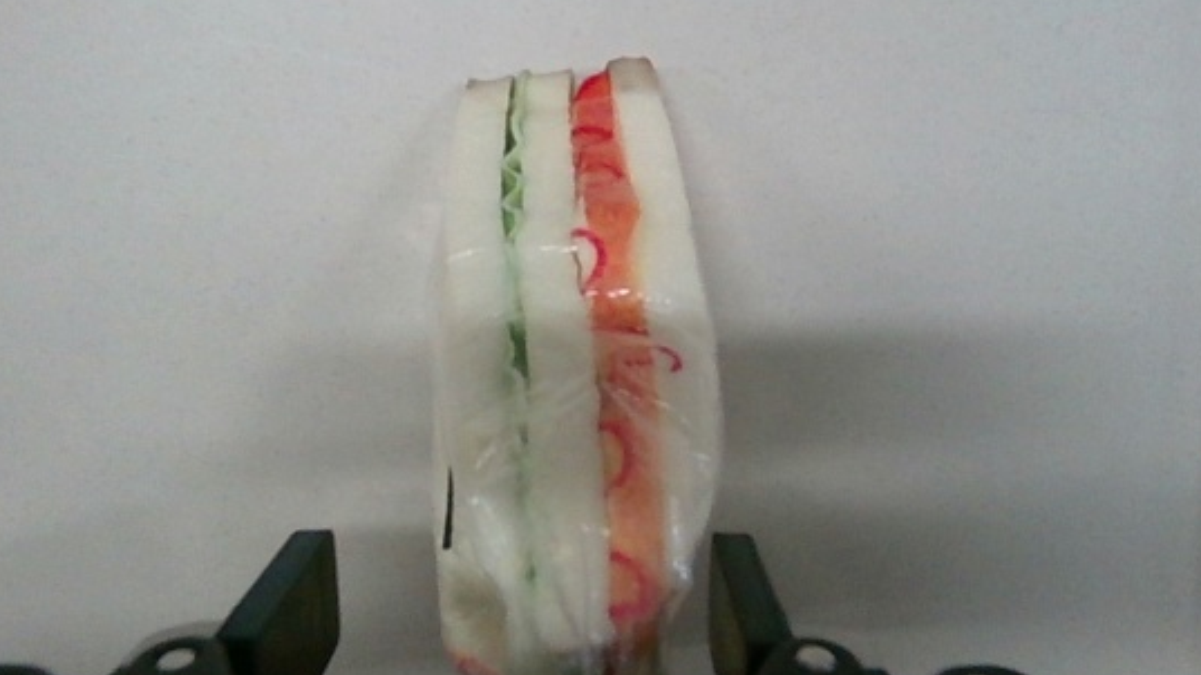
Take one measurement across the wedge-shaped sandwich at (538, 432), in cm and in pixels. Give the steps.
True size: about 4.7 cm
Opposite edges: (434, 432), (721, 432)
Apparent size = 721 - 434 = 287 px
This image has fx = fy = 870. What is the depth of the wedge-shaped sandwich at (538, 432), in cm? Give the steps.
Distance from the camera = focal length * true size / apparent size = 870 * 4.7 / 287 = 14.2 cm
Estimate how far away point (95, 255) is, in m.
0.213
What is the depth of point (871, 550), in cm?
23.4
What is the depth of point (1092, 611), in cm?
24.0
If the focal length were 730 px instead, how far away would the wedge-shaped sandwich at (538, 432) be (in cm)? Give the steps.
Distance from the camera = focal length * true size / apparent size = 730 * 4.7 / 287 = 12.0 cm
